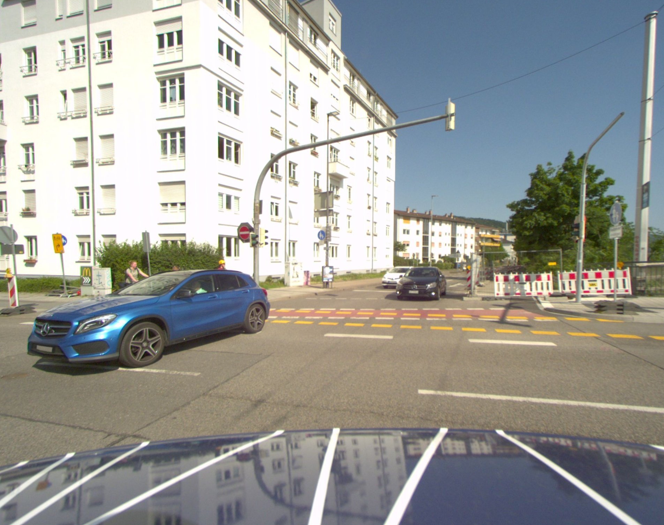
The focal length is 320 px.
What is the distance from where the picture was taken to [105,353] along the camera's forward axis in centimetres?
443

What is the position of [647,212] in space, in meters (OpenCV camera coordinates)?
(12.10, -1.89, 12.05)

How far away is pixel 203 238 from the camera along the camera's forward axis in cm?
1688

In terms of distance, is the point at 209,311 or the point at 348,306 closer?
the point at 209,311

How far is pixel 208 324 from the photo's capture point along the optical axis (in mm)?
6041

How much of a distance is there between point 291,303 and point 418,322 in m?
6.08

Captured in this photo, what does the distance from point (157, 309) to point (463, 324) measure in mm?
7378

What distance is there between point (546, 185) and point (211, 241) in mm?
27984

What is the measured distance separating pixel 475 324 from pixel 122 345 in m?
8.07

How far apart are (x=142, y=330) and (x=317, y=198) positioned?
49.9 ft

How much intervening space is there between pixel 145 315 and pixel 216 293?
5.19 feet

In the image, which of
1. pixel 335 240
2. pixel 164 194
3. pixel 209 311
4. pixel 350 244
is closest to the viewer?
pixel 209 311

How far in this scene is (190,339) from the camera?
5706 mm

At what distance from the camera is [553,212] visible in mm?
26626

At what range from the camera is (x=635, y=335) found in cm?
715

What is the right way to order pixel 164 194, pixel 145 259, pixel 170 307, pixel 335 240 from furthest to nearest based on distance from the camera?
pixel 335 240, pixel 164 194, pixel 145 259, pixel 170 307

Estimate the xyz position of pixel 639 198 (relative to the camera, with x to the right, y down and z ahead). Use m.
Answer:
(11.89, -2.46, 12.19)

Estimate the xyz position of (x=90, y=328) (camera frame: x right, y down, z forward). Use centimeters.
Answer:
(-339, 92, 450)

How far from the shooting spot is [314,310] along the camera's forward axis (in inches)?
466

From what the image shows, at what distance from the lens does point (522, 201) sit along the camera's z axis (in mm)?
28563

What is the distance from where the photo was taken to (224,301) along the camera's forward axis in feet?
21.0

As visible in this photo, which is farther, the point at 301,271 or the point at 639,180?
the point at 301,271

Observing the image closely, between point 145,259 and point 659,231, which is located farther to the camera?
point 659,231
